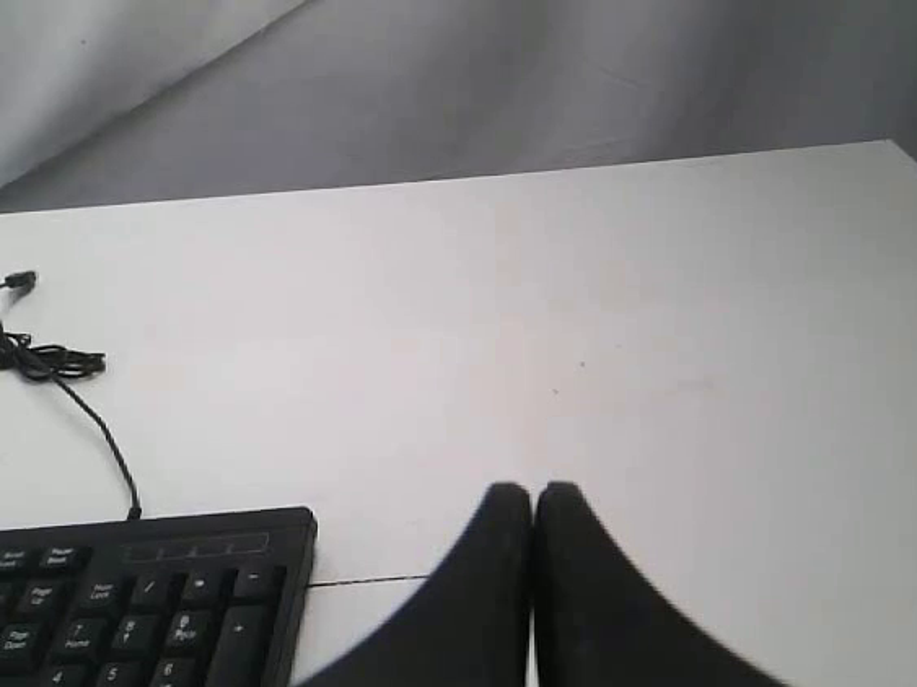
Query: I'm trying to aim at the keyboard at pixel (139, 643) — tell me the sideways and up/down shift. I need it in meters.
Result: left: 0.134, then down: 0.121
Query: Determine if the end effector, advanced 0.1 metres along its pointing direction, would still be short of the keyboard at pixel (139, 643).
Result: Yes
